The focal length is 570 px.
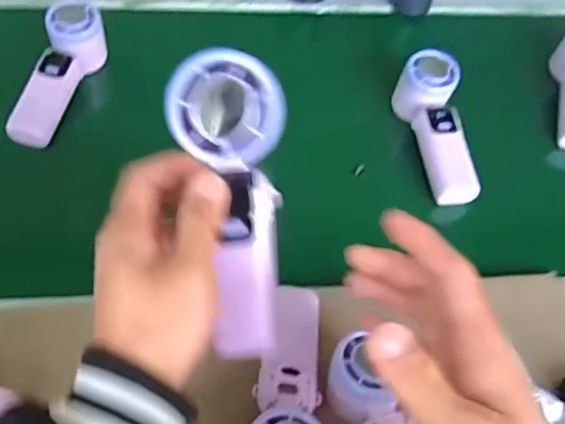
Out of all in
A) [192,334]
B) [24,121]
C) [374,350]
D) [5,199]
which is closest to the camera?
[374,350]

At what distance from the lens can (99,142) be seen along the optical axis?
58.9 centimetres

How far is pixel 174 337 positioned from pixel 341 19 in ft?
2.00

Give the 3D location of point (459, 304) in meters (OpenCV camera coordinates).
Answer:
(0.081, 0.044, 0.265)

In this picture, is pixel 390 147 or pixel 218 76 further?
pixel 390 147

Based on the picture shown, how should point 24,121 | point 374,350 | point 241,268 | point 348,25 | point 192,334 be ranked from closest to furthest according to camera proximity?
point 374,350
point 192,334
point 241,268
point 24,121
point 348,25

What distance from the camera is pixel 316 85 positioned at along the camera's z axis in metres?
0.81

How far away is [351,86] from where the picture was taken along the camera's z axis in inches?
32.09

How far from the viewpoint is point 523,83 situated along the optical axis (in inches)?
30.82

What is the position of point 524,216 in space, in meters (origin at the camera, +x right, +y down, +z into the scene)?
(0.326, 0.011, 0.807)

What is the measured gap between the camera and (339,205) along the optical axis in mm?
845

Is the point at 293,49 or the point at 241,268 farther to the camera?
the point at 293,49

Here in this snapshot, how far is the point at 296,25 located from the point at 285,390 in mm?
520

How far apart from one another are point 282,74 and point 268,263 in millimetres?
509

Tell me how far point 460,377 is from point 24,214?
0.40 metres

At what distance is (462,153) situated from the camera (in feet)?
1.94

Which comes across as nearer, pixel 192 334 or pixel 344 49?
pixel 192 334

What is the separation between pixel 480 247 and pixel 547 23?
0.30m

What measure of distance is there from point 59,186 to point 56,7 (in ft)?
0.68

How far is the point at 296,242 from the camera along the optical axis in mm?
849

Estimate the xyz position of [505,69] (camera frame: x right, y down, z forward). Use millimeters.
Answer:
(285, -180, 790)

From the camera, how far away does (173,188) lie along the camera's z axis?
1.010 ft

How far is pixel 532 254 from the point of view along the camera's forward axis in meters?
0.81
